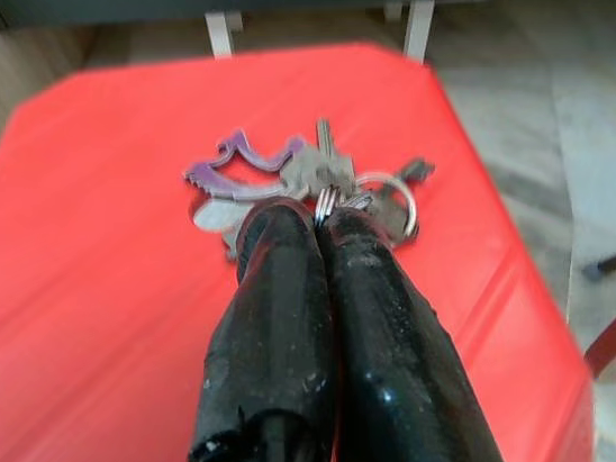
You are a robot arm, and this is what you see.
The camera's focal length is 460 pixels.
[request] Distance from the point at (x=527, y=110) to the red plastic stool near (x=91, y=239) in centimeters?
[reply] About 91.3 centimeters
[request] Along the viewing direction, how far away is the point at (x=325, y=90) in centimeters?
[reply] About 26.2 centimeters
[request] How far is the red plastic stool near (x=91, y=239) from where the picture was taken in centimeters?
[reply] About 20.0 centimeters
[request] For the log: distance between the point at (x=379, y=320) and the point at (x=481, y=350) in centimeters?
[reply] About 12.3 centimeters
